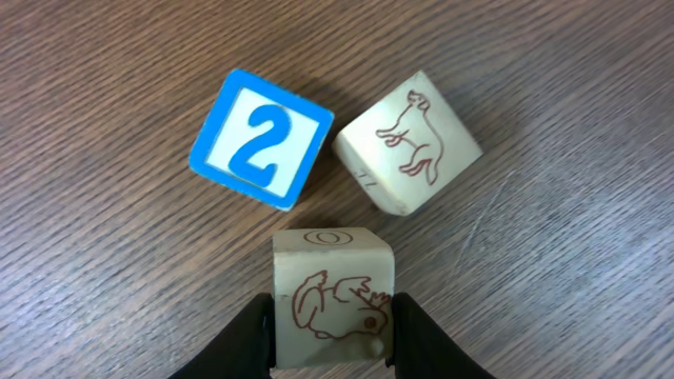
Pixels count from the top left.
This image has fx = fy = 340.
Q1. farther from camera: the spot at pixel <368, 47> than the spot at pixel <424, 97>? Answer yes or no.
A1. yes

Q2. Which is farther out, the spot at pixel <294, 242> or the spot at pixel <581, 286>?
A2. spot at pixel <581, 286>

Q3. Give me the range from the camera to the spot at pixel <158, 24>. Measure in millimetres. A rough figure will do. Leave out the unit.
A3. 115

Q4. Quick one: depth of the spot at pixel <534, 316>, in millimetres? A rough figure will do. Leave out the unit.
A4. 130

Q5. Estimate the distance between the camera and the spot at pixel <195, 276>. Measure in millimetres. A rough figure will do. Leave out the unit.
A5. 115

